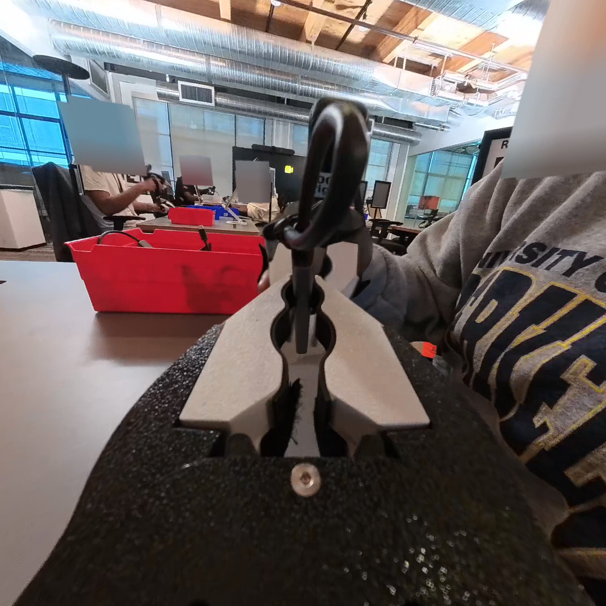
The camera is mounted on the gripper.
Question: From this vantage point, how far off is the bench at [65, 360] in meters?
Answer: 0.269 m from the camera.

Question: Give the depth of point [59, 422] relative to the camera. Report lengths in meters.
Answer: Point [59, 422] sits about 0.199 m away.

Question: I'd like to know which is nearer the camera: the red bin at [164, 275] or point [54, 127].
Answer: The red bin at [164, 275] is closest.

Question: Quick one: depth of point [225, 68] in meters?
Answer: About 4.079 m.

Question: Figure out the depth difference between point [322, 66] and the closer point [126, 249]
Report lengths in meters.
Answer: The gap is 3.554 m.

Question: Which would the camera see as farther away: point [253, 267] or point [80, 5]?
Answer: Point [80, 5] is the more distant one.

